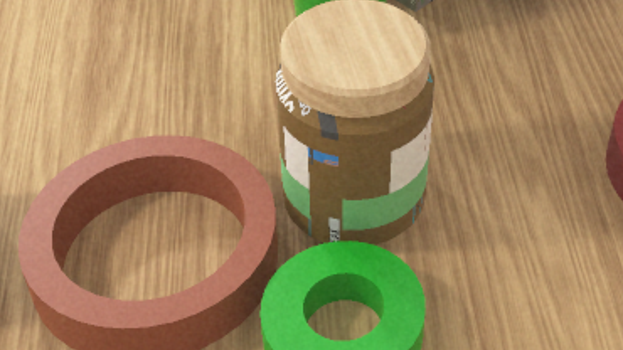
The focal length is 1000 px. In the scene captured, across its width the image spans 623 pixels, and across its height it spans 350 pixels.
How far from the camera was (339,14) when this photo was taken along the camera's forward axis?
409 mm

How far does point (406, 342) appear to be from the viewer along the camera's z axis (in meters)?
0.394

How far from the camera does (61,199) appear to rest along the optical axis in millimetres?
443

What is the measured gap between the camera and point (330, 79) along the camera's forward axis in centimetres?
38.3

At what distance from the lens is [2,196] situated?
18.81 inches

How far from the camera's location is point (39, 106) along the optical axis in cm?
51.6
